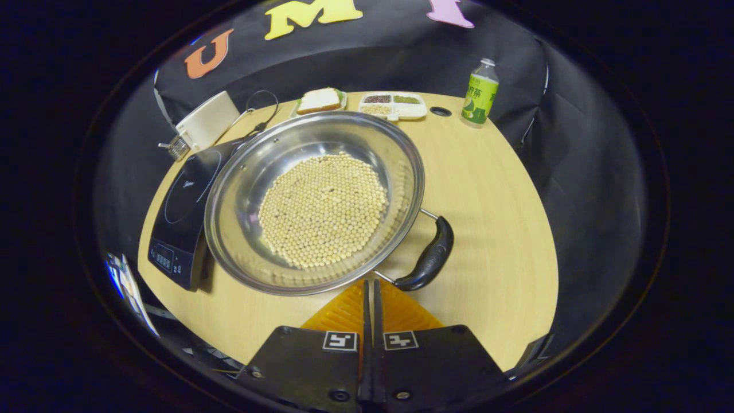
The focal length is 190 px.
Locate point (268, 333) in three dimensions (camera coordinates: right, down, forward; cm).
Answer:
(-12.9, 17.8, 16.0)

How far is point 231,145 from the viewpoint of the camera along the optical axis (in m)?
0.293

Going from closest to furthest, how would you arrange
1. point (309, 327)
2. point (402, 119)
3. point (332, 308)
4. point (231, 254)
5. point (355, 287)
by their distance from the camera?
point (309, 327) → point (332, 308) → point (355, 287) → point (231, 254) → point (402, 119)

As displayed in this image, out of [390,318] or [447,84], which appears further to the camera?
[447,84]

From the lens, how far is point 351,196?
22.9cm

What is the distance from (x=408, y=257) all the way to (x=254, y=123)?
24.13 inches

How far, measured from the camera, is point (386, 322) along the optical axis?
8.6 cm

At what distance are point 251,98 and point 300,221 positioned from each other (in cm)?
69.1

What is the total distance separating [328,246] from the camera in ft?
0.655

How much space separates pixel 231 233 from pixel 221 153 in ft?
0.816

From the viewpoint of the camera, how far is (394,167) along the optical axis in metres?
0.207

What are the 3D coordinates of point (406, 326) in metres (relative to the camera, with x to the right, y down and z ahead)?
(0.021, 0.071, 0.081)

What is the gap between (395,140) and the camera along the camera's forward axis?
19.3 centimetres

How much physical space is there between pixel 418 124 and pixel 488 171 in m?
0.187

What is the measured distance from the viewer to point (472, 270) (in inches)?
7.45

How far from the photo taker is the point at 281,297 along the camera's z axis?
19.0 centimetres

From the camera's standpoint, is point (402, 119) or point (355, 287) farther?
point (402, 119)

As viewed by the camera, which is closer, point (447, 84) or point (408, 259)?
point (408, 259)

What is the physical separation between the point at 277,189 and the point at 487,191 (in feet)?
1.036

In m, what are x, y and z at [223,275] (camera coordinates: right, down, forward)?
(-0.225, 0.112, 0.204)

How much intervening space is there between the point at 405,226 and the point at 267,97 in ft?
2.544

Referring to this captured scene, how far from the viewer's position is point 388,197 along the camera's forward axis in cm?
21.8

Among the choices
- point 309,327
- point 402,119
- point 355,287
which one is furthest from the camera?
point 402,119
